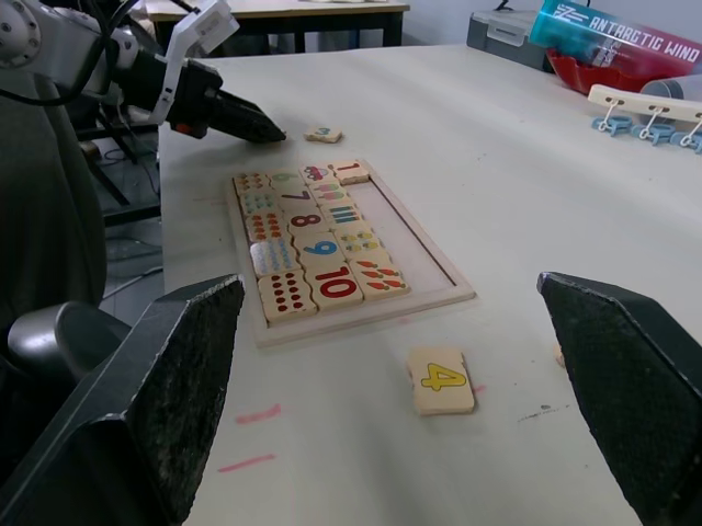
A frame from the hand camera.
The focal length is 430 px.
camera-to-surface at (652,96) distance (centimeters): 43.9
camera-to-surface at (629,488) distance (centimeters): 7.1
camera-to-surface at (589,323) distance (centimeters): 8.2
camera-to-surface at (674,140) distance (centimeters): 43.4
camera-to-surface at (47,327) distance (centimeters): 32.6
camera-to-surface at (363,434) distance (centimeters): 18.1
